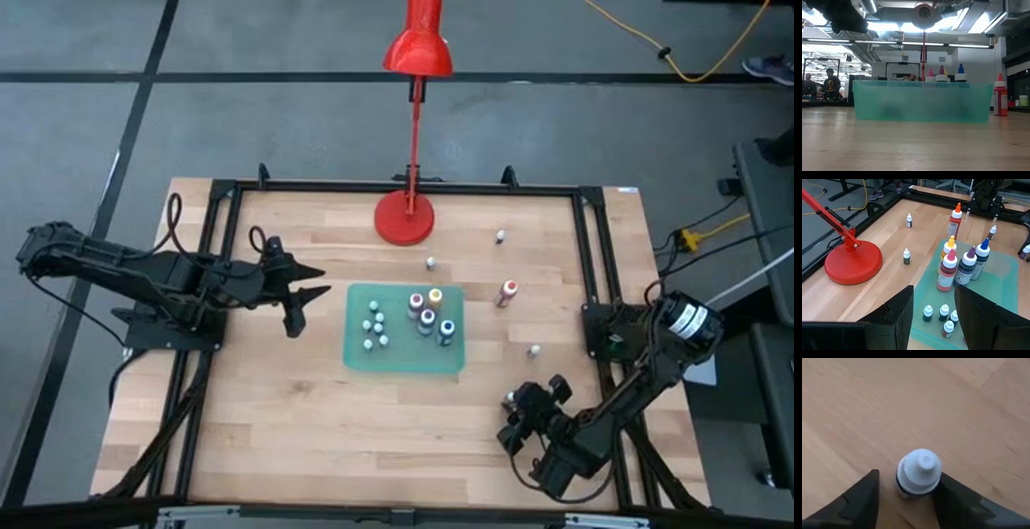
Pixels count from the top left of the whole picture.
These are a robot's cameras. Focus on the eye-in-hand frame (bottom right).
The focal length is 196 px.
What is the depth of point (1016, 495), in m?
0.10
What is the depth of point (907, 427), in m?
0.11
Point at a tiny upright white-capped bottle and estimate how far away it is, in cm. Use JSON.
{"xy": [919, 474], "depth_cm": 7.3}
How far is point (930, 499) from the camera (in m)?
0.10
